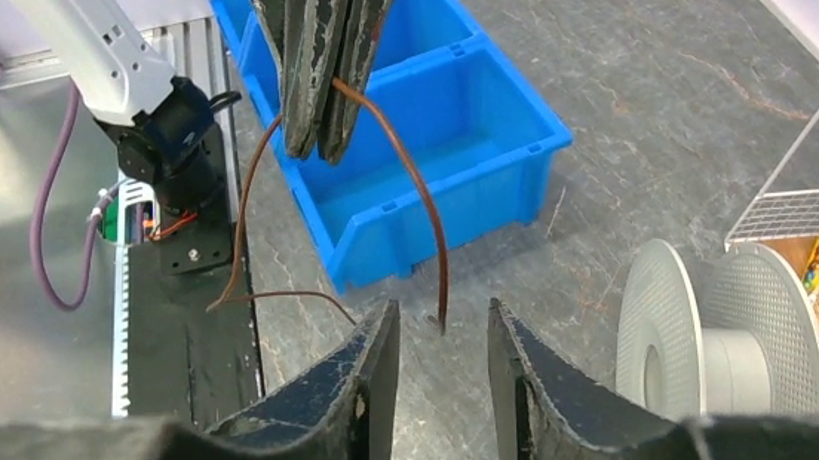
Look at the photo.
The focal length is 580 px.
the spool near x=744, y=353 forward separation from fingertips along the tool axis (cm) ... 9.4
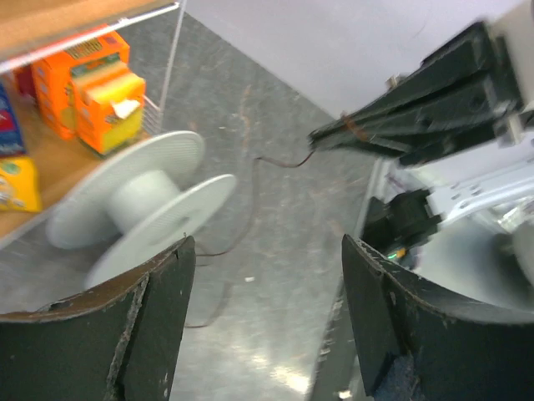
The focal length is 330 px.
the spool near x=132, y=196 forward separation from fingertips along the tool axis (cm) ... 14.5
